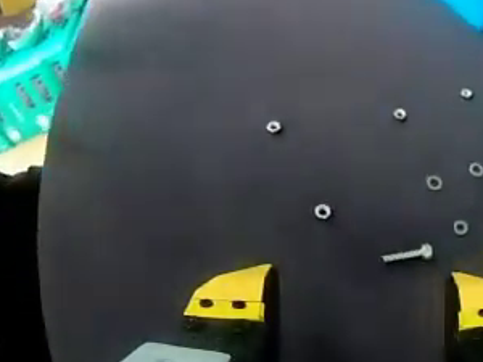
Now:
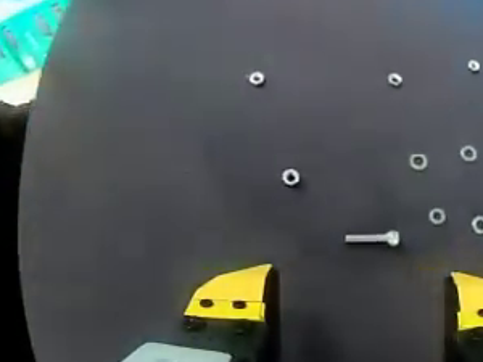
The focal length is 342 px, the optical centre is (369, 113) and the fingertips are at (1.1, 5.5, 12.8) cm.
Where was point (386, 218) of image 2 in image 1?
[415, 236]
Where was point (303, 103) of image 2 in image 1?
[319, 144]
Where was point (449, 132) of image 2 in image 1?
[456, 153]
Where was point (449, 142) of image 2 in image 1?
[458, 162]
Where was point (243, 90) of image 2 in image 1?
[261, 139]
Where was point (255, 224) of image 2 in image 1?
[289, 257]
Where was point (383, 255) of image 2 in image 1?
[416, 268]
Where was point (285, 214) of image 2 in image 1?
[320, 245]
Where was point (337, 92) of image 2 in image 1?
[348, 131]
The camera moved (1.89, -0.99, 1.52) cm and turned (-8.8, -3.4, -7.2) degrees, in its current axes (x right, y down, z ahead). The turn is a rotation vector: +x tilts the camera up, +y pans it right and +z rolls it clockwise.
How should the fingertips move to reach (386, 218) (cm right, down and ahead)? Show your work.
Match in image 1: (415, 236)
Lens distortion: small
With the camera's turn undone = (415, 236) rotated by (8.8, 3.4, 7.2) degrees = (421, 186)
Shift in x = 421 − 386 = 35 px
Pixels from centre = 421 − 369 = 52 px
Depth = (focal length × move right − pixels from centre × move ahead) / shift = (342 × 1.89 − 52 × 1.52) / 35 = (646.38 − 79.04) / 35 = 567.34 / 35 = 16.2 cm
Right of the camera ≈ 0.8 cm
Down from the camera ≈ 5.2 cm
From the fingertips = (right, down, depth) − fingertips = (0.8, 5.2, 16.2) − (1.1, 5.5, 12.8) = (-0.3, -0.3, 3.4) cm
Between the fingers? no
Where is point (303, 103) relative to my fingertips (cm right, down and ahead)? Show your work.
Match in image 1: (319, 144)
Lens distortion: small
With the camera's turn undone = (319, 144) rotated by (8.8, 3.4, 7.2) degrees = (339, 86)
Shift in x = 339 − 303 = 36 px
Pixels from centre = 339 − 369 = -30 px
Depth = (focal length × move right − pixels from centre × move ahead) / shift = (342 × 1.89 − (-30) × 1.52) / 36 = (646.38 − (-45.6)) / 36 = 691.98 / 36 = 19.2 cm
Right of the camera = (x − centre x) × depth / focal length = (303 − 369) × 19.2 / 342 = -3.7 cm
Down from the camera = (y − centre y) × depth / focal length = (103 − 113) × 19.2 / 342 = -0.6 cm
From the fingertips = (right, down, depth) − fingertips = (-3.7, -0.6, 19.2) − (1.1, 5.5, 12.8) = (-4.8, -6.1, 6.4) cm
Between the fingers? no
